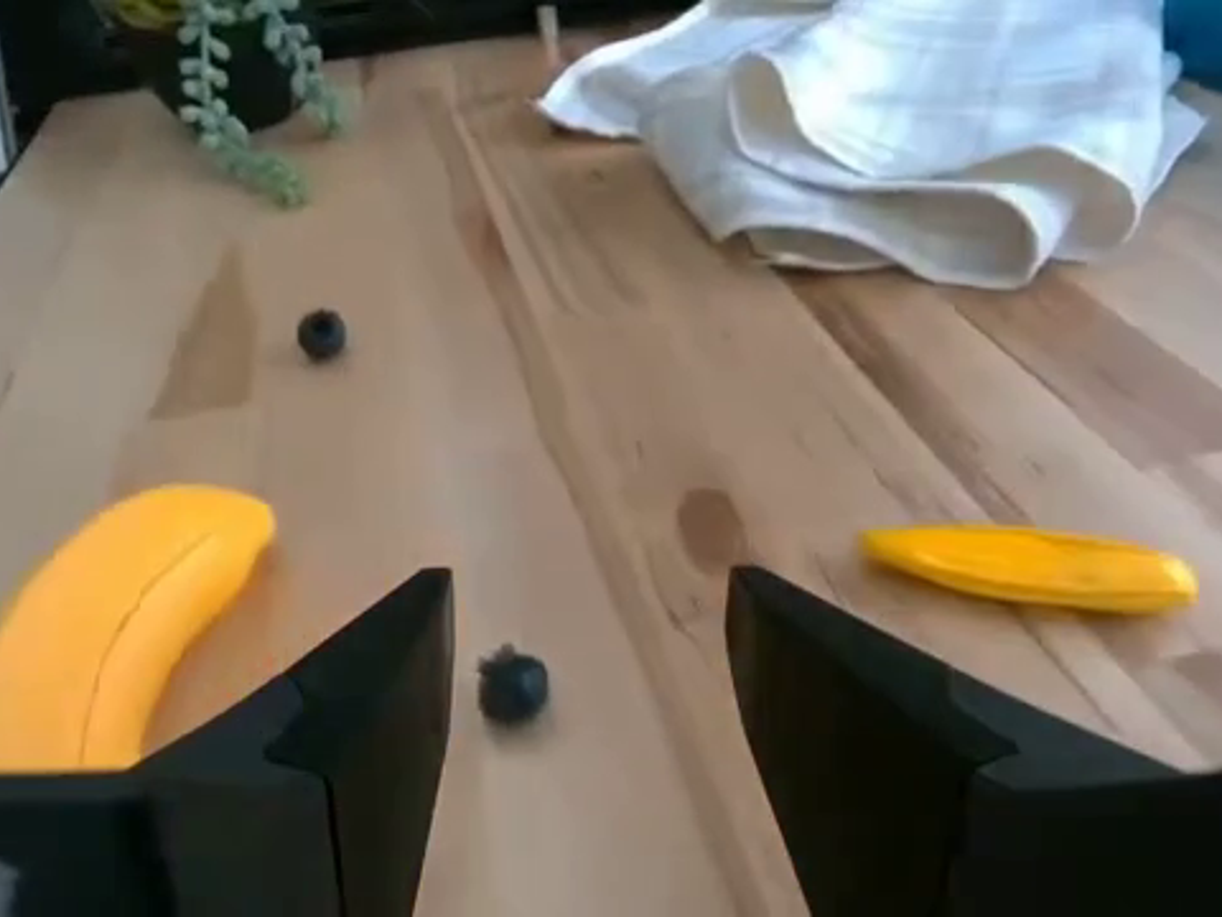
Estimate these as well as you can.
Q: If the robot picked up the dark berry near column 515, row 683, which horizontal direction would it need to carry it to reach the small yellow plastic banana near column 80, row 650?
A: Left
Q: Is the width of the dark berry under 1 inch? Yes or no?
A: Yes
